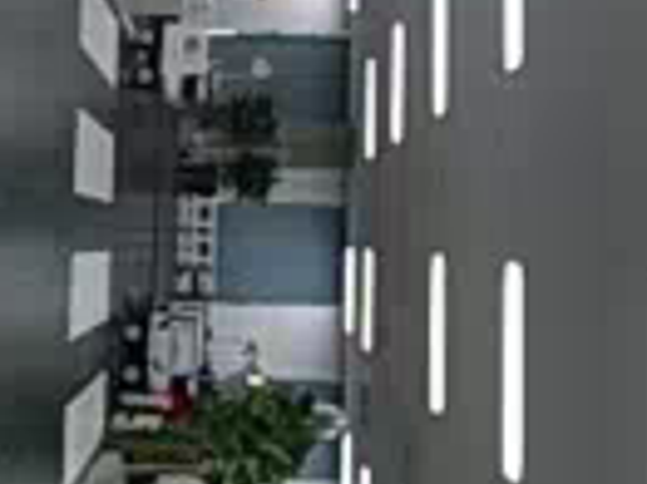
What's the distance to the point at [353, 200] from the camera position?
Around 8.95 m.
What distance is the point at [111, 412] from the camera at?
Approximately 8.64 m.
is the point at [190, 298] nearer to camera compared to the point at [76, 111]
No.
Distance of the point at [540, 224] from the lens?
Roughly 6.12 m.
distance from camera to the point at [363, 293]?
8.90 m.
distance camera the point at [446, 200]
The point at [446, 200] sits about 8.43 m away.
Distance from the point at [540, 224] to the point at [446, 200]?
Straight line: 2.34 m.
